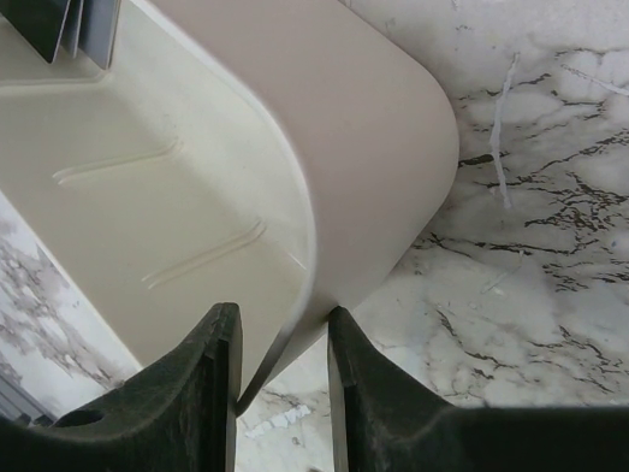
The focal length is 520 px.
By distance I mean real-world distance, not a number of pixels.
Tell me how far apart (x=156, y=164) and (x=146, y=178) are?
11 mm

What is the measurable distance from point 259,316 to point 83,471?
0.457 ft

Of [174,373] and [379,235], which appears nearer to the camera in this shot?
[174,373]

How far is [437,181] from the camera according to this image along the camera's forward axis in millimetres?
152

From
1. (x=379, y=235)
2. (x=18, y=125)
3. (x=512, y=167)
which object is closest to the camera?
(x=379, y=235)

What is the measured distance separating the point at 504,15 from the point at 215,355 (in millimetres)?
115

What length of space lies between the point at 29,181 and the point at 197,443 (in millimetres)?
145

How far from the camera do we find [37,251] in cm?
37.4

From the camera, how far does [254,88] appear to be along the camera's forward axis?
0.100 meters

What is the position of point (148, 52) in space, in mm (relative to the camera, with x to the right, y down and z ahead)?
(-72, -79, 225)

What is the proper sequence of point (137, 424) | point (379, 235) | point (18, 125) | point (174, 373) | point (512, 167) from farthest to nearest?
point (18, 125) → point (512, 167) → point (379, 235) → point (174, 373) → point (137, 424)

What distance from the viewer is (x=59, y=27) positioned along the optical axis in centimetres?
22.4

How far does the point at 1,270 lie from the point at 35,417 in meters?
0.166

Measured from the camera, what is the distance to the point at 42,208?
0.584 feet

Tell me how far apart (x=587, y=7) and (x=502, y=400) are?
0.122 m

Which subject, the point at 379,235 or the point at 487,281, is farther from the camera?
the point at 487,281

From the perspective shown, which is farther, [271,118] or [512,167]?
[512,167]

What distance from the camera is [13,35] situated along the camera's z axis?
0.237m

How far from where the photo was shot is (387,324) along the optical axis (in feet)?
0.647

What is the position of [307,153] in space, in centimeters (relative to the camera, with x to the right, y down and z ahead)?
(-0.1, -1.6, 9.9)

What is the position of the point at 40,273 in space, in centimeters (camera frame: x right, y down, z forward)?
(-20.5, 2.8, 38.4)

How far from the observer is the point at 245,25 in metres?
0.117

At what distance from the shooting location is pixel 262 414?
0.266 metres
